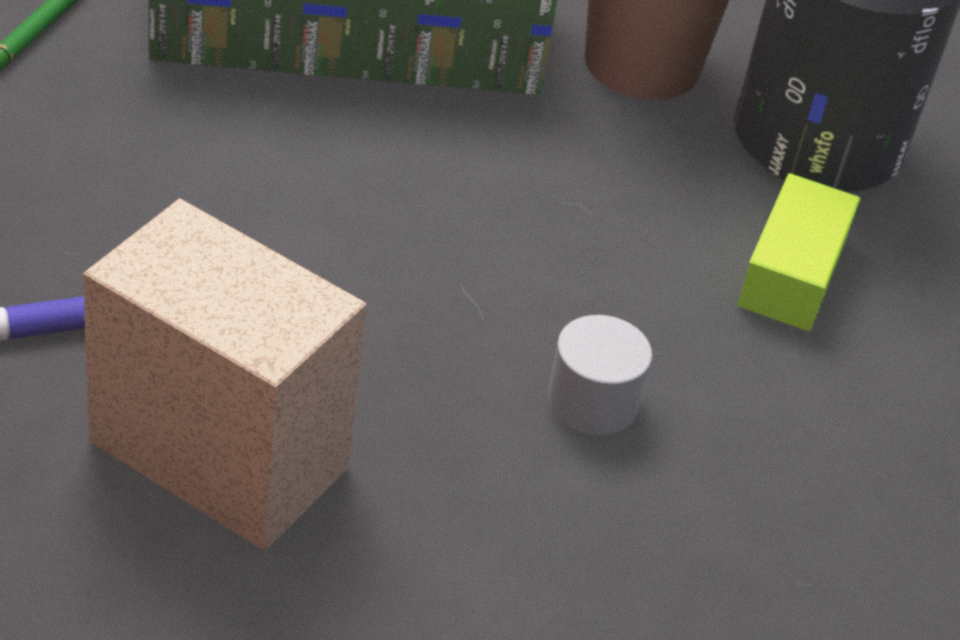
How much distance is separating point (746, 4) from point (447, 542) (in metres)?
0.385

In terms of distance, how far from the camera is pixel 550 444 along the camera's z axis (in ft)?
2.405

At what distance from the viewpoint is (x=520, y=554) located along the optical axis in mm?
693

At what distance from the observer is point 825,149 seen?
2.745ft

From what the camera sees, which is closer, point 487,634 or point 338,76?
point 487,634

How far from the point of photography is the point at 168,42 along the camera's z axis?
0.862 meters

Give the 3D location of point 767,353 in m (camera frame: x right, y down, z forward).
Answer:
(0.118, 0.014, 0.783)

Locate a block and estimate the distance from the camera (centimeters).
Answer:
(798, 252), 78.9 centimeters

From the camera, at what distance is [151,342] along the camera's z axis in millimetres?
646

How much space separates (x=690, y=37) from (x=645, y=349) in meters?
0.197

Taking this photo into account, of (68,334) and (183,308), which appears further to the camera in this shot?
(68,334)

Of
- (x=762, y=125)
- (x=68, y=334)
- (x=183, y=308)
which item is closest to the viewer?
(x=183, y=308)

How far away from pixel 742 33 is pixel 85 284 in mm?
413

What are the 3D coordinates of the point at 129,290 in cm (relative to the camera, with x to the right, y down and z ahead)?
(-11.8, -1.0, 64.2)

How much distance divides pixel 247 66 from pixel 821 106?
259 millimetres

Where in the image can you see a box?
(221, 370)

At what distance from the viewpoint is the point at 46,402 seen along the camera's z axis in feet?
2.355

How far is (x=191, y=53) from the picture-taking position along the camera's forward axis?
86.7 cm

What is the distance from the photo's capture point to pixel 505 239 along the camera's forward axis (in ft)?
2.667
